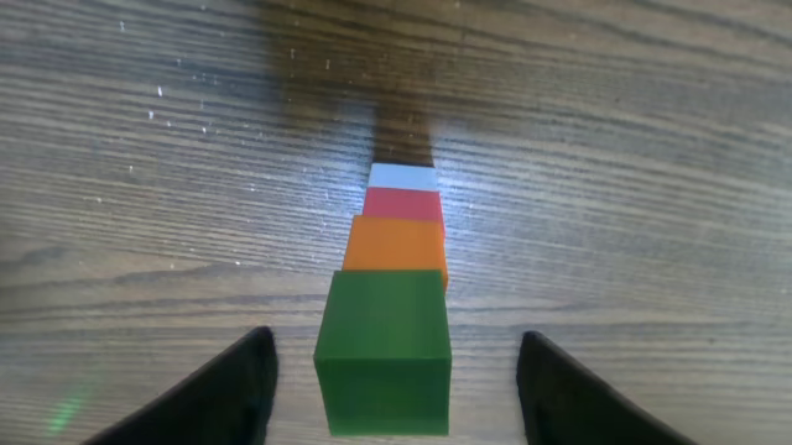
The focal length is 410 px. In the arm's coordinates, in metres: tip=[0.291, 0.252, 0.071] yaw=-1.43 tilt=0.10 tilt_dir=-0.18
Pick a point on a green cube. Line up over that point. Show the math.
Green cube: at (384, 350)
Spot straight below the gripper: (398, 346)
Error right in the picture ≈ -0.002 m
Error up in the picture ≈ 0.015 m
Picture right, in the arm's axes = (cos(yaw), sin(yaw)) = (cos(-1.43), sin(-1.43)) = (0.140, -0.990)
Picture up, in the arm's axes = (-sin(yaw), cos(yaw)) = (0.990, 0.140)
Move = error right × picture right + error up × picture up = -0.002 × (0.140, -0.990) + 0.015 × (0.990, 0.140) = (0.015, 0.004) m
Goal = tip + move = (0.291, 0.252) + (0.015, 0.004) = (0.306, 0.256) m
Length of the move = √(0.015² + 0.004²) = 0.016 m
Lined up before moving (within 0.02 m)? 0.016 < 0.02, so yes
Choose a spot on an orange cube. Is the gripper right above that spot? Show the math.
Orange cube: at (396, 245)
Spot straight below the gripper: (398, 346)
Error right in the picture ≈ -0.001 m
Error up in the picture ≈ 0.016 m
Picture right, in the arm's axes = (cos(yaw), sin(yaw)) = (cos(-1.43), sin(-1.43)) = (0.140, -0.990)
Picture up, in the arm's axes = (-sin(yaw), cos(yaw)) = (0.990, 0.140)
Move = error right × picture right + error up × picture up = -0.001 × (0.140, -0.990) + 0.016 × (0.990, 0.140) = (0.016, 0.003) m
Goal = tip + move = (0.291, 0.252) + (0.016, 0.003) = (0.307, 0.255) m
Length of the move = √(0.016² + 0.003²) = 0.016 m
Lined up (within 0.02 m)? 0.016 < 0.02, so yes
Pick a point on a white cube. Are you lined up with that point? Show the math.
White cube: at (404, 177)
Spot straight below the gripper: (398, 346)
Error right in the picture ≈ 0.000 m
Error up in the picture ≈ 0.014 m
Picture right, in the arm's axes = (cos(yaw), sin(yaw)) = (cos(-1.43), sin(-1.43)) = (0.140, -0.990)
Picture up, in the arm's axes = (-sin(yaw), cos(yaw)) = (0.990, 0.140)
Move = error right × picture right + error up × picture up = 0.000 × (0.140, -0.990) + 0.014 × (0.990, 0.140) = (0.014, 0.002) m
Goal = tip + move = (0.291, 0.252) + (0.014, 0.002) = (0.305, 0.254) m
Length of the move = √(0.014² + 0.002²) = 0.014 m
Lined up (within 0.02 m)? 0.014 < 0.02, so yes
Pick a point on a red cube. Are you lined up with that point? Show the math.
Red cube: at (401, 205)
Spot straight below the gripper: (398, 346)
Error right in the picture ≈ 0.000 m
Error up in the picture ≈ 0.015 m
Picture right, in the arm's axes = (cos(yaw), sin(yaw)) = (cos(-1.43), sin(-1.43)) = (0.140, -0.990)
Picture up, in the arm's axes = (-sin(yaw), cos(yaw)) = (0.990, 0.140)
Move = error right × picture right + error up × picture up = 0.000 × (0.140, -0.990) + 0.015 × (0.990, 0.140) = (0.015, 0.002) m
Goal = tip + move = (0.291, 0.252) + (0.015, 0.002) = (0.306, 0.254) m
Length of the move = √(0.015² + 0.002²) = 0.015 m
Lined up (within 0.02 m)? 0.015 < 0.02, so yes
